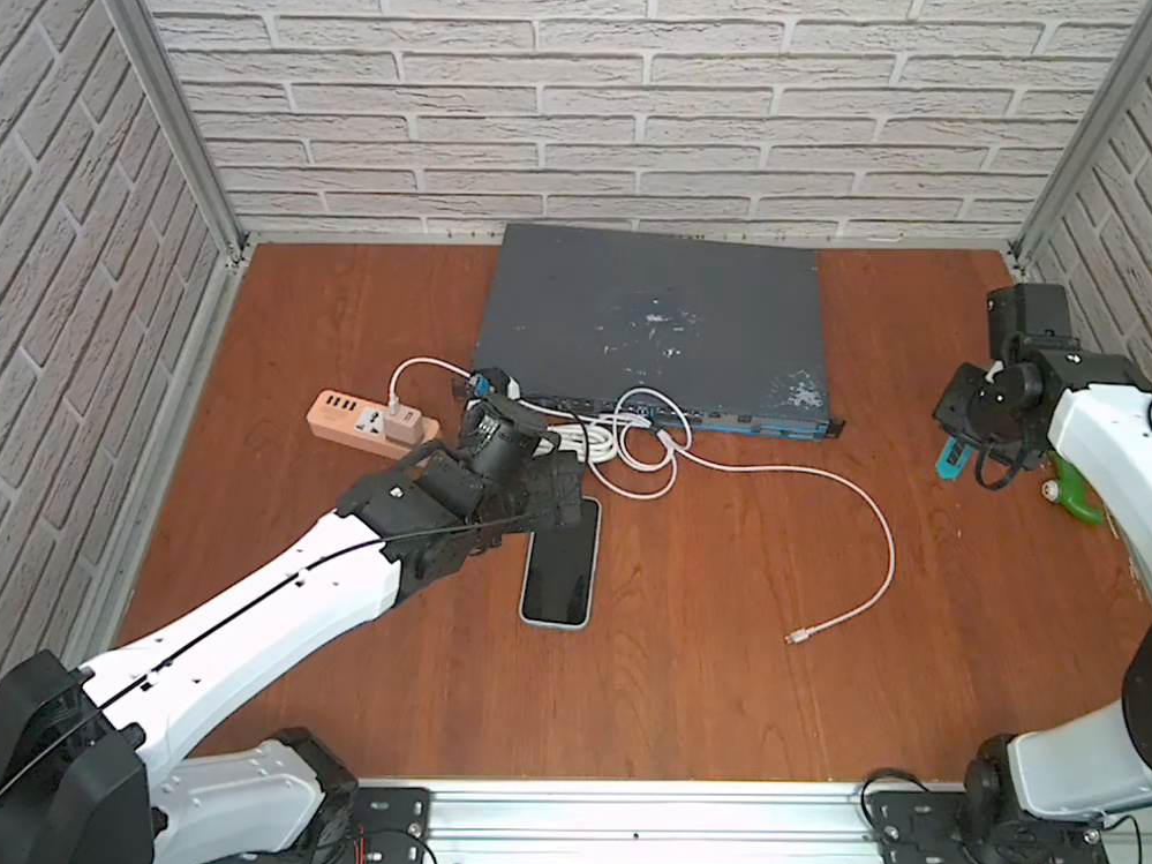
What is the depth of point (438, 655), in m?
0.862
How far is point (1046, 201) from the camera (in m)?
1.188
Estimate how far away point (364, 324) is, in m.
1.138
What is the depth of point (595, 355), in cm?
105.4
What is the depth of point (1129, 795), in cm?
54.5
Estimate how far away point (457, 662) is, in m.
0.856
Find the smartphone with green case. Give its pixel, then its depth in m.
(561, 583), 1.085 m
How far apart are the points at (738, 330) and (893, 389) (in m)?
0.211
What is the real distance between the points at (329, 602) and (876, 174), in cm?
95.7
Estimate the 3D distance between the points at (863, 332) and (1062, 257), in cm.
33.5
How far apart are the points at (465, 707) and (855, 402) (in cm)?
59.0
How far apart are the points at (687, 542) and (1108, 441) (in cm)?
47.4
